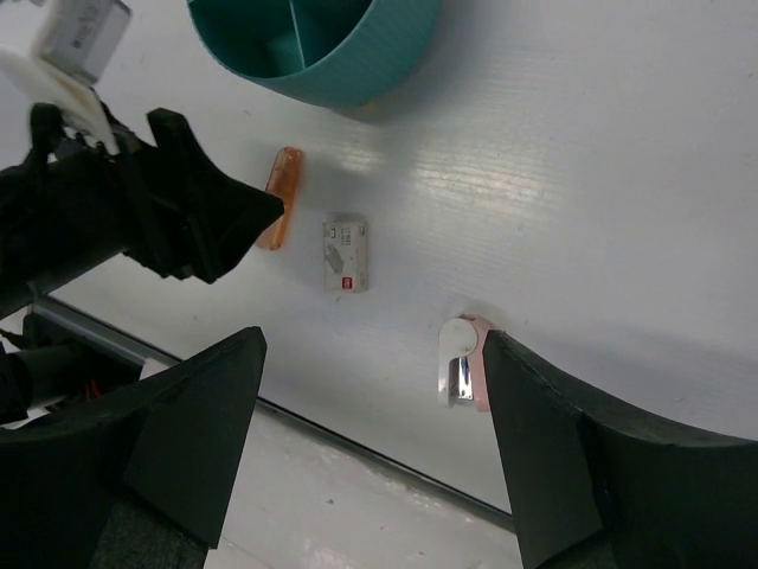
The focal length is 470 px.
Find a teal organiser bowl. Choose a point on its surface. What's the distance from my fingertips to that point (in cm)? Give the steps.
Where the fingertips would meet: at (371, 341), depth ≈ 14.9 cm
Teal organiser bowl: at (320, 52), depth ≈ 27.2 cm
Forward = object depth − fingertip depth = 27.2 − 14.9 = 12.3 cm
Right of the fingertips ≈ -3.5 cm
Down from the fingertips ≈ -15.3 cm
Total distance = √(forward² + right² + down²) = √(12.3² + (-3.5)² + (-15.3)²) = 19.9 cm
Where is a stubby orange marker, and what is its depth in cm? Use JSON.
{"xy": [282, 184], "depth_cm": 37.3}
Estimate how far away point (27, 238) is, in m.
0.211
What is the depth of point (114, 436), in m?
0.071
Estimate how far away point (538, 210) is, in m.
0.301
